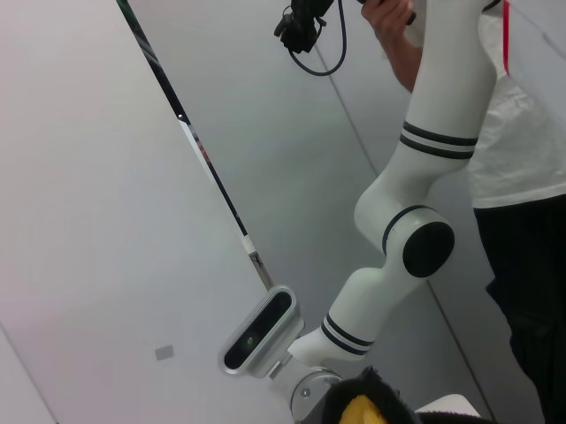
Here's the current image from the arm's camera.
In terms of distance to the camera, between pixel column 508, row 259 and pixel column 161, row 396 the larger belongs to pixel column 508, row 259.
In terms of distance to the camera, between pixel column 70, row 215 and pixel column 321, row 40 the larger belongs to pixel column 321, row 40.
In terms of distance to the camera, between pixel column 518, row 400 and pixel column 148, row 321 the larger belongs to pixel column 518, row 400.
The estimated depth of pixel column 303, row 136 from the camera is 1377 millimeters.
